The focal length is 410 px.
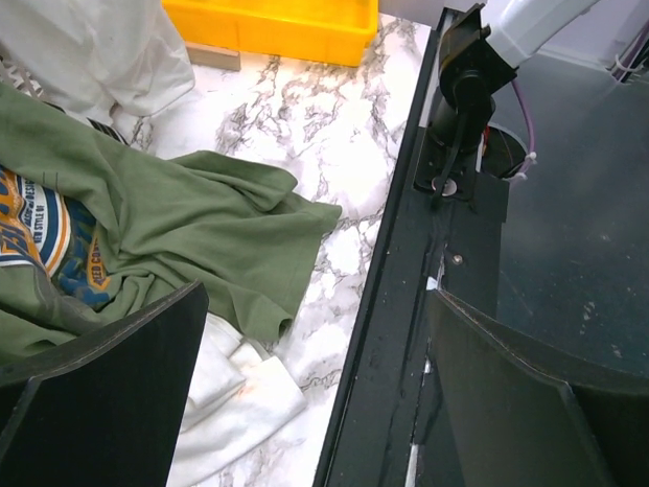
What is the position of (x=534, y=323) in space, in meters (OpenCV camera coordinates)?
(0.212, 0.081, 0.407)

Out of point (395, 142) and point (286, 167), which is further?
point (395, 142)

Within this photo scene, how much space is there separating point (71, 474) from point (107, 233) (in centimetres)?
31.7

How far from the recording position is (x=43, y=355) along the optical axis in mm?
88

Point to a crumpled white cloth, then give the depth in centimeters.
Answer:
(238, 395), 32.8 centimeters

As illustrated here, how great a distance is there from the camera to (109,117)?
447mm

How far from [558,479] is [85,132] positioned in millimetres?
400

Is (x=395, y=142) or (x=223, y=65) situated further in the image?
(x=223, y=65)

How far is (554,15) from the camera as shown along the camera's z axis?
360 millimetres

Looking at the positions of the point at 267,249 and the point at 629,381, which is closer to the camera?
the point at 629,381

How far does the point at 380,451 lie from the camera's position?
33.2cm

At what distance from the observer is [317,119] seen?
0.530 metres

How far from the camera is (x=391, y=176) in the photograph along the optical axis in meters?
0.492

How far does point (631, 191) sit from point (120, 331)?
2.026 feet

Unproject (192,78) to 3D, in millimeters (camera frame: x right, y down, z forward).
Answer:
(-154, -193, 481)

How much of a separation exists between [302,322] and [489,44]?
319mm

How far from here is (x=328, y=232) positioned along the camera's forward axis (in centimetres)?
43.3

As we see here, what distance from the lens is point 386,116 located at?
546 millimetres
